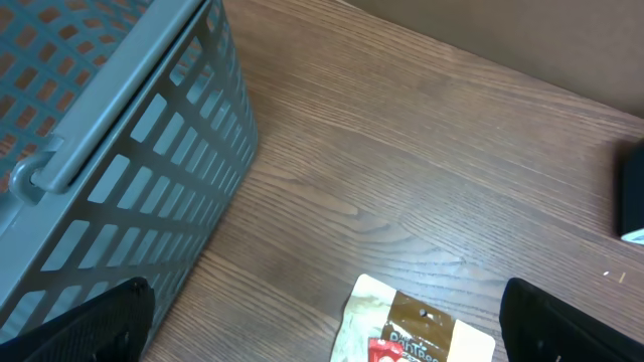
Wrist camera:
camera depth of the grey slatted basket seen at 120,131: 14.7 centimeters
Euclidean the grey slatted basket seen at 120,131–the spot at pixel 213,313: 27.9 centimeters
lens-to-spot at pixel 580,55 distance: 36.6 centimeters
